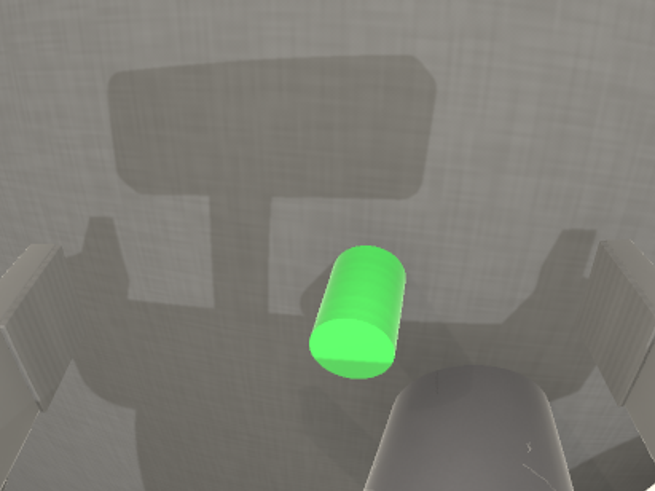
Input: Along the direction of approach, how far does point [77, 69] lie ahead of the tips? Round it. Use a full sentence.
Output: In the pointing direction, the distance still to close between the jaws and point [77, 69] is 4 cm.
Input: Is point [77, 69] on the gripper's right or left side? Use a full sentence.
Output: Relative to my fingers, point [77, 69] is on my left.
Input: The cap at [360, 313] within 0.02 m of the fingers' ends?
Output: yes
